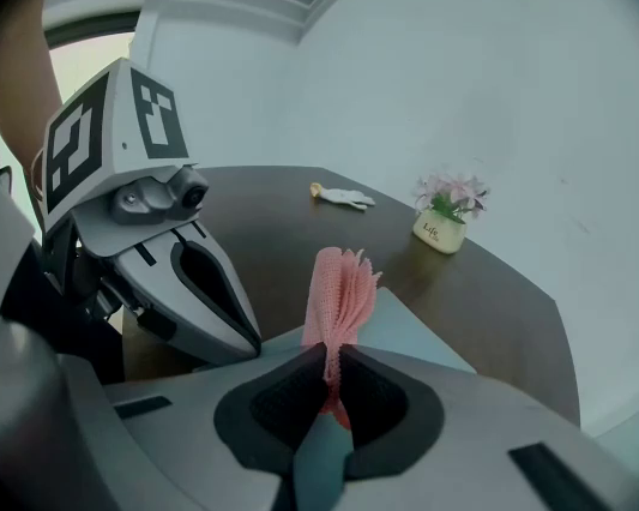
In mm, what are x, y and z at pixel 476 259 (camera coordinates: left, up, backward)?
(-430, -13, -401)

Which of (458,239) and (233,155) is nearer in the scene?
(458,239)

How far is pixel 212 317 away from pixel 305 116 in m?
1.341

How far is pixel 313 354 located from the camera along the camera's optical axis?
0.094m

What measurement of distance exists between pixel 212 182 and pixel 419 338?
660 mm

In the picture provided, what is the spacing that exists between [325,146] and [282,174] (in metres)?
0.425

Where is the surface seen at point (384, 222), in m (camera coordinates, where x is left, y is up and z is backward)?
(-0.175, 0.090, -0.470)

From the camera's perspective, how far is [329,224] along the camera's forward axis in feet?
1.295

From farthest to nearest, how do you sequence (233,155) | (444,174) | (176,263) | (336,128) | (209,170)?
1. (233,155)
2. (336,128)
3. (209,170)
4. (444,174)
5. (176,263)

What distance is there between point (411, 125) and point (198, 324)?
0.859m

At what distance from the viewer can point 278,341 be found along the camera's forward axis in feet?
0.500

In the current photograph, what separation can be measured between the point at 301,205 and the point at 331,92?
0.874 metres

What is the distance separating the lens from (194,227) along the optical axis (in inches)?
5.48

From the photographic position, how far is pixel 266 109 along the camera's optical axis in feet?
3.399

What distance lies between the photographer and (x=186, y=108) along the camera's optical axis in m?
0.787

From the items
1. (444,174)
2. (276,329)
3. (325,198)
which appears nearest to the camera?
(276,329)

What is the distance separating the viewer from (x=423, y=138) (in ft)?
1.848

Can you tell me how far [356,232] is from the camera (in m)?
0.387

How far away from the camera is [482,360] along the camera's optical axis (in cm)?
16.2

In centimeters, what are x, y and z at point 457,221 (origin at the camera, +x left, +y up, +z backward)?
(-31.9, 7.9, -35.4)

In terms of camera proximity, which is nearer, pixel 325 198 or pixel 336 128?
pixel 325 198

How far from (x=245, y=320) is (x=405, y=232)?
43.7cm

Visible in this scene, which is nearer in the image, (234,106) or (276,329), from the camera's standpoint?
(276,329)
